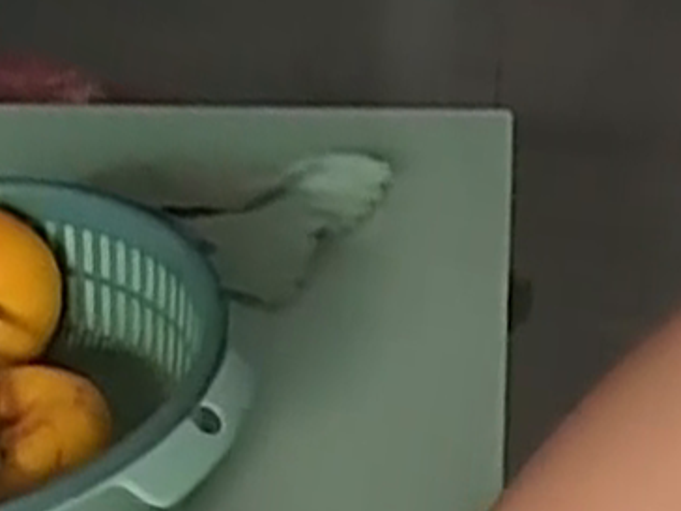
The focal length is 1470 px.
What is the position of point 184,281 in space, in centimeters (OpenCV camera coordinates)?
(-6.1, 1.0, 57.3)

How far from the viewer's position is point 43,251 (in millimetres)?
612

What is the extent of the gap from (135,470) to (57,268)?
172mm

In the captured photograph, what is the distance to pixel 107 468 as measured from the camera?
18.45 inches

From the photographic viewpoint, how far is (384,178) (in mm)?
764

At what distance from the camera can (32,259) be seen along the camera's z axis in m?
0.609

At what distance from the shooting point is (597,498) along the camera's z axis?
1.149 ft

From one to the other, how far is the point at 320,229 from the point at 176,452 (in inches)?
10.17

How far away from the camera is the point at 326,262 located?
27.79 inches

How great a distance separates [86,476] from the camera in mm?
463

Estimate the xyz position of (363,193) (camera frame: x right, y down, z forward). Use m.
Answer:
(0.012, -0.032, 0.761)

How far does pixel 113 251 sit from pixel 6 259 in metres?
0.044

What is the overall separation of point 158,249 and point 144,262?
0.010 metres

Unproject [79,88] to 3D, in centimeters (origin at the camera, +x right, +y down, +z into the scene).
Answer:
(-16.7, -10.6, 93.8)

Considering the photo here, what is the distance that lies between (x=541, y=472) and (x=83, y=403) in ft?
0.775

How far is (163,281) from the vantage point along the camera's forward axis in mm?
592

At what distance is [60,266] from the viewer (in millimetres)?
629
